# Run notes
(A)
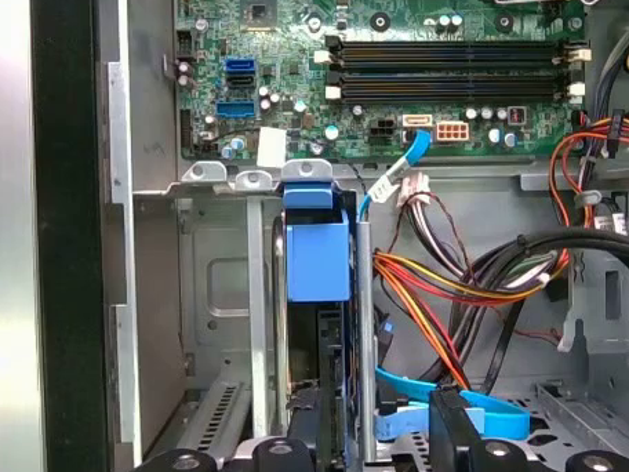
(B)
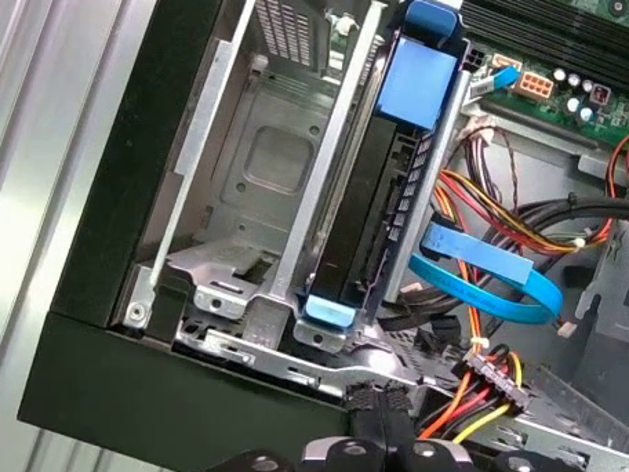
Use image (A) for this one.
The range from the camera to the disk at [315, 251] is 7 inches.
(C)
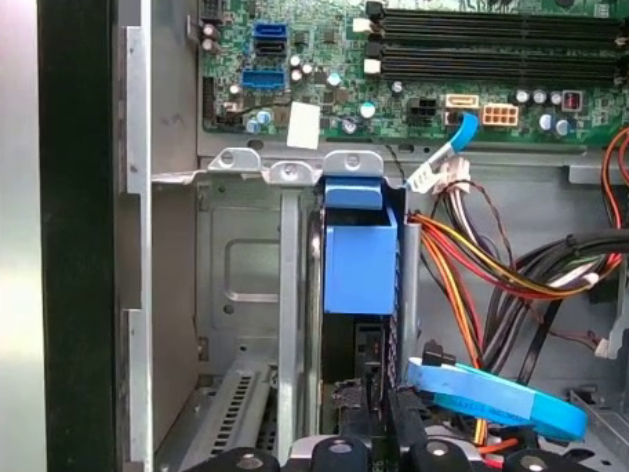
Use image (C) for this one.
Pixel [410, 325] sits 7 inches from the camera.
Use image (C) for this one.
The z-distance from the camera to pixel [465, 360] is 13 inches.
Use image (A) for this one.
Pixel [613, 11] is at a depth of 13 inches.
